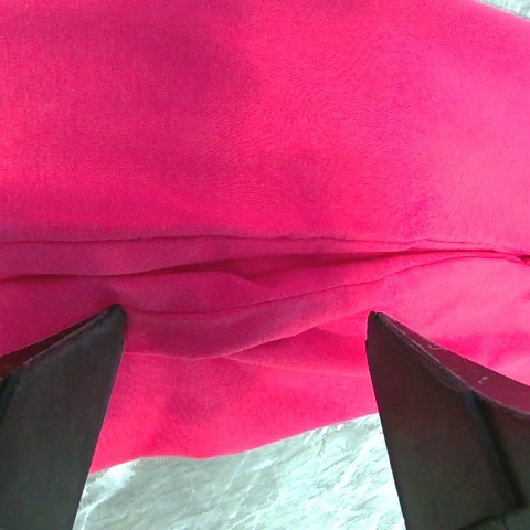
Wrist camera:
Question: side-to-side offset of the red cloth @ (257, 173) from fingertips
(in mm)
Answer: Right: 5mm

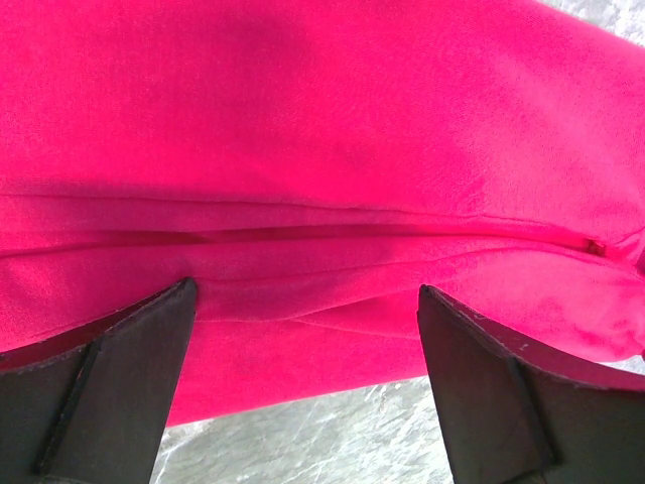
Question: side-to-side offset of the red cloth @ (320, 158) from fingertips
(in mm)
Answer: Right: 5mm

